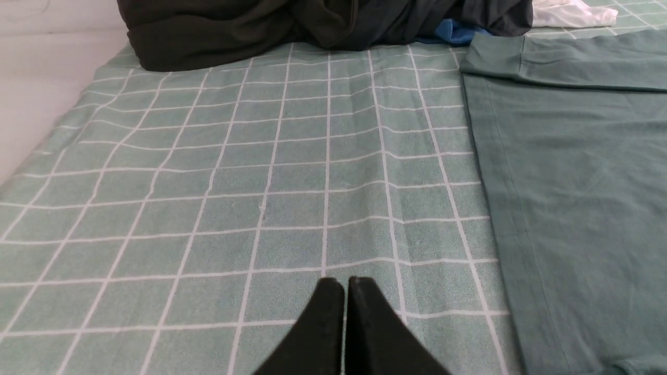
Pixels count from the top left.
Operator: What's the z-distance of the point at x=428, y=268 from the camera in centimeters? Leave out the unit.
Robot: 28.8
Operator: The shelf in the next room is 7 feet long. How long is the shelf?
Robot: The shelf is 7 feet long.
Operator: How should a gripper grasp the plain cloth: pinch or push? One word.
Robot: Pinch
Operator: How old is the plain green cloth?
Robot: The photo can't show how old the cloth is.
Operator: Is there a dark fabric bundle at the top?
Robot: Yes, a dark bundle.
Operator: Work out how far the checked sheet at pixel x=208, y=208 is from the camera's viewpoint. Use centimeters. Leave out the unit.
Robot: 35.5
